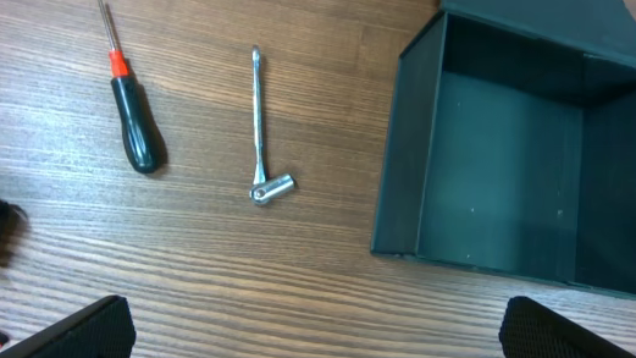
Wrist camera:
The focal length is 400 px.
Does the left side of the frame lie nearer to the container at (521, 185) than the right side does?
No.
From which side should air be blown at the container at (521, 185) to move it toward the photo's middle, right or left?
Right.
